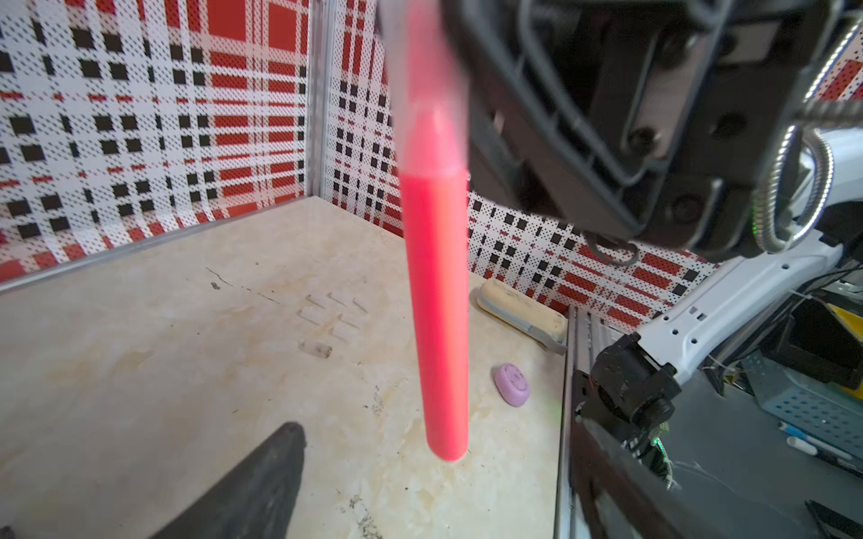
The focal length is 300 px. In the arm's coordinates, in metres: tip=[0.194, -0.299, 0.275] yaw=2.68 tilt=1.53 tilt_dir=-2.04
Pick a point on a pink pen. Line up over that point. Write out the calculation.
Pink pen: at (442, 257)
Where the gripper would land: (436, 437)
Offset right in the picture: about -0.012 m
Offset up in the picture: about 0.002 m
Picture right, in the arm's axes = (cos(yaw), sin(yaw)) = (cos(2.68), sin(2.68)) = (-0.895, 0.445)
Picture up, in the arm's axes = (-sin(yaw), cos(yaw)) = (-0.445, -0.895)
Move = offset right * picture right + offset up * picture up = -0.012 * (-0.895, 0.445) + 0.002 * (-0.445, -0.895) = (0.010, -0.007) m
New position = tip + move = (0.194, -0.299) + (0.010, -0.007) = (0.204, -0.306) m
Length of the move = sqrt(0.010^2 + (-0.007)^2) = 0.012 m
Lined up before moving (within 0.02 m)? 0.012 < 0.02, so yes
